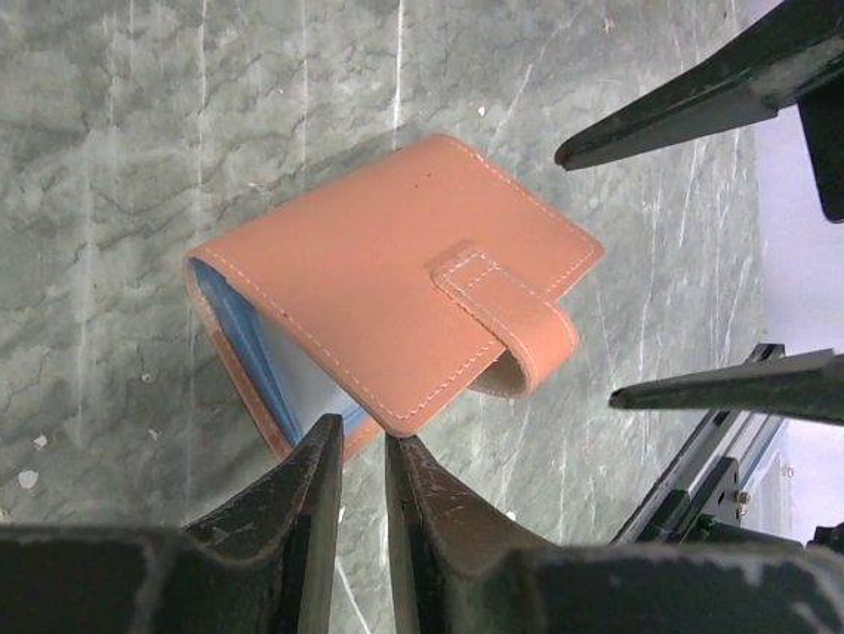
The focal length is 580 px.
the card holder estimated length: 11.3cm
the card holder camera distance: 14.6cm
